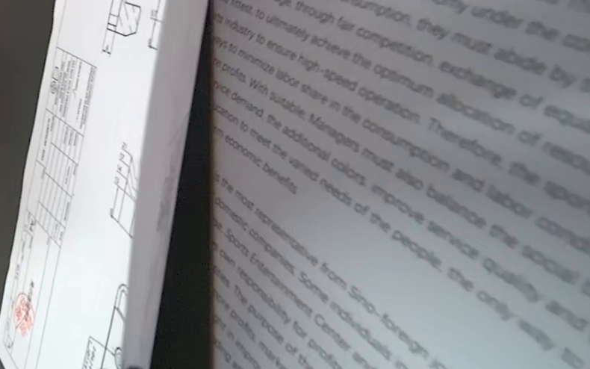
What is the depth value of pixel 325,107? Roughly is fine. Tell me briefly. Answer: The range from the camera to pixel 325,107 is 6in.
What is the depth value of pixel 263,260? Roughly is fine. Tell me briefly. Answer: The range from the camera to pixel 263,260 is 6in.
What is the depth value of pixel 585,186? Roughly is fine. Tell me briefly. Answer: The range from the camera to pixel 585,186 is 5in.
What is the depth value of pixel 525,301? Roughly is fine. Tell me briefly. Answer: The range from the camera to pixel 525,301 is 5in.
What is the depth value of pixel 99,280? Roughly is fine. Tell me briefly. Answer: The range from the camera to pixel 99,280 is 8in.
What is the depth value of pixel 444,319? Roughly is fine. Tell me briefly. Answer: The range from the camera to pixel 444,319 is 5in.
